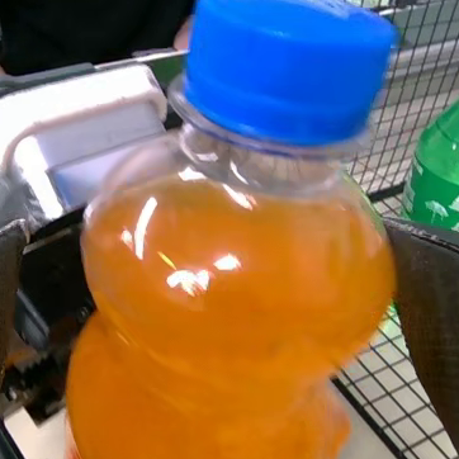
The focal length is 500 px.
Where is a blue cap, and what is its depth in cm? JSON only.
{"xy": [284, 64], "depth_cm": 6.3}
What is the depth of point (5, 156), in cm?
10.8
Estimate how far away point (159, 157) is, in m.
0.089
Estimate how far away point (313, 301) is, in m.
0.081
